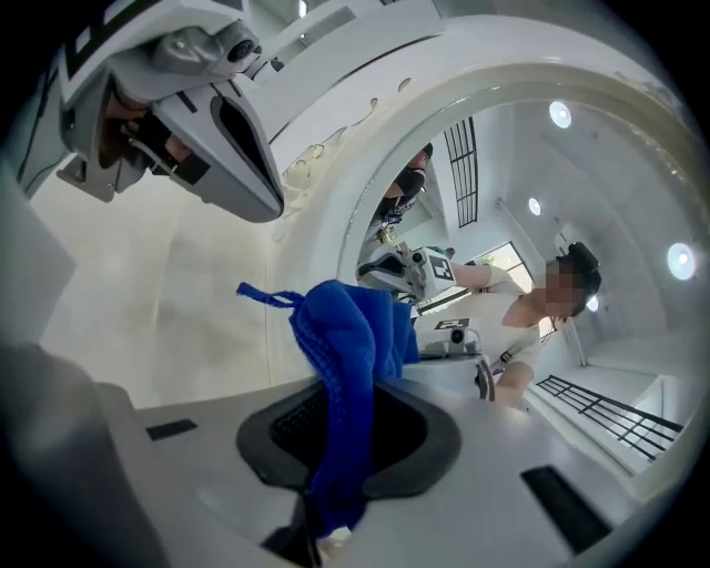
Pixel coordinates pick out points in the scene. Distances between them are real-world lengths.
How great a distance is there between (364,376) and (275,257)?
190 millimetres

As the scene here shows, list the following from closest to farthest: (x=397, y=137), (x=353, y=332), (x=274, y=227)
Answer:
(x=353, y=332) → (x=397, y=137) → (x=274, y=227)

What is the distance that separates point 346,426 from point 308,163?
305 mm

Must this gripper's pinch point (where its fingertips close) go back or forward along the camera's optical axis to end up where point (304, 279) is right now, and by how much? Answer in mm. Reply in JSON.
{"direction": "forward", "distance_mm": 55}

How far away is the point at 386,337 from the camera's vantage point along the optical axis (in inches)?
4.23

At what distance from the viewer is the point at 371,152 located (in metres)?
0.16

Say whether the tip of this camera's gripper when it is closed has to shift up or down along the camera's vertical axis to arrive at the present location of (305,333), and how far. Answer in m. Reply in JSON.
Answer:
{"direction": "up", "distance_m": 0.026}

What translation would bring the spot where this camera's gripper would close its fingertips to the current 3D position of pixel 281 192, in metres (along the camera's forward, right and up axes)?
(0.004, -0.048, 0.125)

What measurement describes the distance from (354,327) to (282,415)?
5.6 cm

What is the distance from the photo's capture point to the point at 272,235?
233 mm

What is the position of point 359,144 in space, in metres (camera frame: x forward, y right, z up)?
(0.157, 0.006, 0.163)

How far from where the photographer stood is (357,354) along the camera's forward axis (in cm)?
8.7

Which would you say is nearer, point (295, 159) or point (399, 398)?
point (399, 398)

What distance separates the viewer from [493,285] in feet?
1.62

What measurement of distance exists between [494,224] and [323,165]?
7.32 metres

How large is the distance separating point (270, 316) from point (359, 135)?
247mm

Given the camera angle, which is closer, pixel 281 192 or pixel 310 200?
pixel 281 192

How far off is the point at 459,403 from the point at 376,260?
220 millimetres

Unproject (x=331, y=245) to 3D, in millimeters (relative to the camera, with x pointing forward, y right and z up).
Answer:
(165, -24, 43)

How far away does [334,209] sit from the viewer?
16.7 centimetres

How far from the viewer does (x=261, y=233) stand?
251mm

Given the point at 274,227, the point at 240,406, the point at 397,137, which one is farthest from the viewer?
the point at 274,227

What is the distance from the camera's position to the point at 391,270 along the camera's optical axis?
0.27 m

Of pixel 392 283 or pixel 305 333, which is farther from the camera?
pixel 392 283

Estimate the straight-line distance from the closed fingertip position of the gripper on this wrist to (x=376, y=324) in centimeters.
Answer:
3.6

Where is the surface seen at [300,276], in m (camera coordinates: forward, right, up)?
(0.165, -0.055, 0.011)

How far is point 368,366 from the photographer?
8.5 cm
